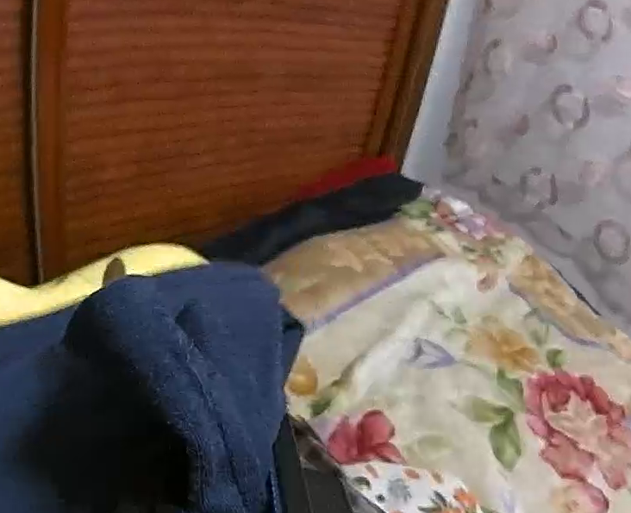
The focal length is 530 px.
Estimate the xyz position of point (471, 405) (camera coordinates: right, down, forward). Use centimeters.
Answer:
(24.9, 22.7, 78.6)

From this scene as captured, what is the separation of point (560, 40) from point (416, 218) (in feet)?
3.42

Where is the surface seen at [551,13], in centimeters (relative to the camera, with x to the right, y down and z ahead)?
(85.2, -84.6, 159.7)

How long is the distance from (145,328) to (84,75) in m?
0.62

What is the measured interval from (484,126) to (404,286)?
1230mm

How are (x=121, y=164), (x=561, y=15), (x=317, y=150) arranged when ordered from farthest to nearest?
(x=561, y=15) → (x=317, y=150) → (x=121, y=164)

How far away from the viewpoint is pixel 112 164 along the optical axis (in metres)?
0.71

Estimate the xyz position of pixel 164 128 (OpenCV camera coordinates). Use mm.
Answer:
(-217, -191, 742)

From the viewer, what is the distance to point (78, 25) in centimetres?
56.9

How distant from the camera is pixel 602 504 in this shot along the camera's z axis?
67.1 centimetres

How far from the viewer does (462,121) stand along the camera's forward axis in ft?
6.50

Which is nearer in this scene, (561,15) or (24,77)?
(24,77)

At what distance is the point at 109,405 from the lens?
5.06 inches

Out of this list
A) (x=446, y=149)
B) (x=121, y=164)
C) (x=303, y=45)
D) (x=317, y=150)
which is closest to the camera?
(x=121, y=164)

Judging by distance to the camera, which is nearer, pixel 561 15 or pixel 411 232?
pixel 411 232

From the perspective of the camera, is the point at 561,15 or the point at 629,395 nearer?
the point at 629,395

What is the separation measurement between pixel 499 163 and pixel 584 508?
1468 millimetres

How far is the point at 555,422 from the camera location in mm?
799

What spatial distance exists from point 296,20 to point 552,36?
1.25m

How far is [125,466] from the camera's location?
0.11 meters

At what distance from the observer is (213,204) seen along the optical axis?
888 millimetres

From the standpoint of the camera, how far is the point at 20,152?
2.084ft

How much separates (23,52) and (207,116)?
301 millimetres
